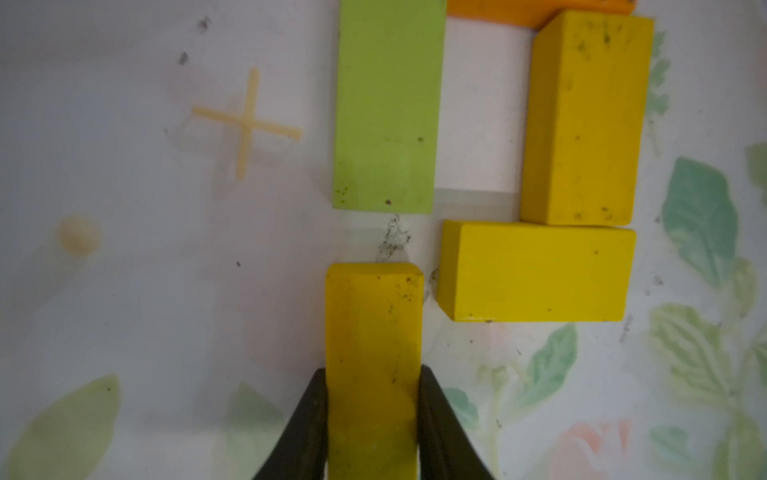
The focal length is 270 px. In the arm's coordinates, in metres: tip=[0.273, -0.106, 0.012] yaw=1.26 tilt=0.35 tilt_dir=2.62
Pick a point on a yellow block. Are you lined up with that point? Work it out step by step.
Yellow block: at (374, 333)
Where the gripper would land: (375, 384)
Gap right in the picture ≈ -0.001 m
Gap up in the picture ≈ 0.025 m
Picture right, in the arm's axes = (cos(yaw), sin(yaw)) = (cos(1.26), sin(1.26)) = (0.306, 0.952)
Picture up, in the arm's axes = (-sin(yaw), cos(yaw)) = (-0.952, 0.306)
Move = gap right × picture right + gap up × picture up = -0.001 × (0.306, 0.952) + 0.025 × (-0.952, 0.306) = (-0.024, 0.007) m
New position = tip + move = (0.273, -0.106) + (-0.024, 0.007) = (0.249, -0.099) m
Length of the move = √((-0.024)² + 0.007²) = 0.025 m
Lined up (within 0.02 m)? 0.025 ≥ 0.02, so no
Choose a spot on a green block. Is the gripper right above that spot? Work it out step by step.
Green block: at (386, 105)
Where the gripper would land: (375, 384)
Gap right in the picture ≈ 0.003 m
Gap up in the picture ≈ 0.086 m
Picture right, in the arm's axes = (cos(yaw), sin(yaw)) = (cos(1.26), sin(1.26)) = (0.306, 0.952)
Picture up, in the arm's axes = (-sin(yaw), cos(yaw)) = (-0.952, 0.306)
Move = gap right × picture right + gap up × picture up = 0.003 × (0.306, 0.952) + 0.086 × (-0.952, 0.306) = (-0.081, 0.029) m
New position = tip + move = (0.273, -0.106) + (-0.081, 0.029) = (0.192, -0.077) m
Length of the move = √((-0.081)² + 0.029²) = 0.086 m
Lined up (within 0.02 m)? 0.086 ≥ 0.02, so no
